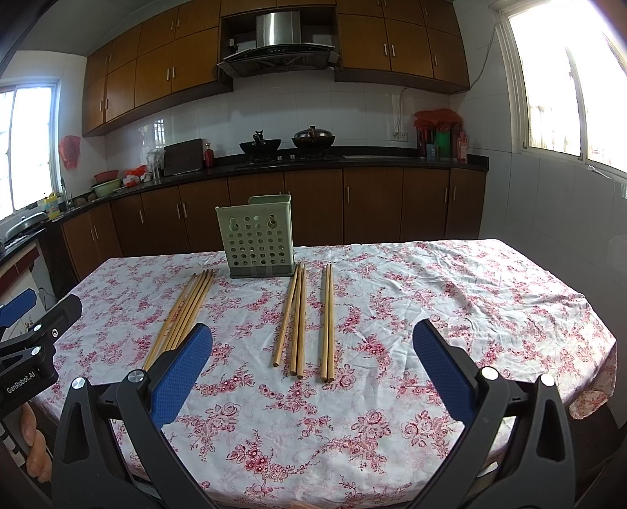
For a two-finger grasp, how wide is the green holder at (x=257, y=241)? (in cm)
13.1 centimeters

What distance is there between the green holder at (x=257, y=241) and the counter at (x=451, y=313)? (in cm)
approx 35.1 centimeters

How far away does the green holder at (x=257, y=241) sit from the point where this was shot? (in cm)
The depth is 43.0 centimeters.

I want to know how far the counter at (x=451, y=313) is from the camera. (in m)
Depth: 0.322 meters.

